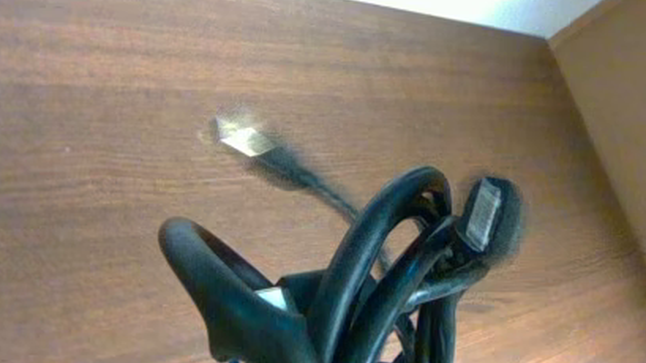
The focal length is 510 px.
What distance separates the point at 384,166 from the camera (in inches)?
22.96

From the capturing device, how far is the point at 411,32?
0.72 m

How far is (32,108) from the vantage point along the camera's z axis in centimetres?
40.8

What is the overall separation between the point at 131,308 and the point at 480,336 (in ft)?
1.20

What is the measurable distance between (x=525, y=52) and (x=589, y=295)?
0.42 metres

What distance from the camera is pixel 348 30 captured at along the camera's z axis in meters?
0.65

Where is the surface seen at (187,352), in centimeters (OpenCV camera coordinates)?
(-10.3, 13.1, 38.9)

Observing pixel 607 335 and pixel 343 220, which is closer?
pixel 343 220

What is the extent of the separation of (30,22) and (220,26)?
0.17 meters

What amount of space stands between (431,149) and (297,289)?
0.57m

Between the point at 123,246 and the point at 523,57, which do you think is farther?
the point at 523,57

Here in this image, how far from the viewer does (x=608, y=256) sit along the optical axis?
75.3 cm

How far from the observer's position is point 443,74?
71.8cm

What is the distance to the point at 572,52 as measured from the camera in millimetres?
913

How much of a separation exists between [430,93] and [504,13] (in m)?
0.25

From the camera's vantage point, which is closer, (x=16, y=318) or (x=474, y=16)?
(x=16, y=318)

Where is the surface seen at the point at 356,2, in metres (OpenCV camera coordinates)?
(0.044, -0.233, 0.679)

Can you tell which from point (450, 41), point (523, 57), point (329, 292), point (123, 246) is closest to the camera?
point (329, 292)

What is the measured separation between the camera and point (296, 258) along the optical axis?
0.47 meters

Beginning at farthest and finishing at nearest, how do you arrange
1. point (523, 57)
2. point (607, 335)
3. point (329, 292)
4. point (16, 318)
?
point (523, 57) > point (607, 335) > point (16, 318) > point (329, 292)

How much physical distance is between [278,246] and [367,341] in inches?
15.04

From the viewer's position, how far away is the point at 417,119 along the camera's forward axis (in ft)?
2.13

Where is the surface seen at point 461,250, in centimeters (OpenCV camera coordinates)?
(3.2, 1.6, 11.7)
